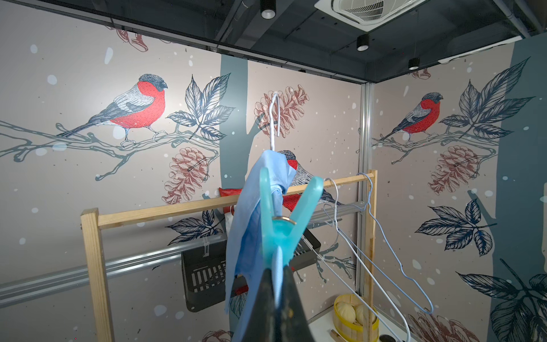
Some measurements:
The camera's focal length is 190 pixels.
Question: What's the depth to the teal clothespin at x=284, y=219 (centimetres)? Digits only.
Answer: 9.2

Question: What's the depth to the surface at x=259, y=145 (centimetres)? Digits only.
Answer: 67.3

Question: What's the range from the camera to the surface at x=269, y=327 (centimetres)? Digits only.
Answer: 6.2

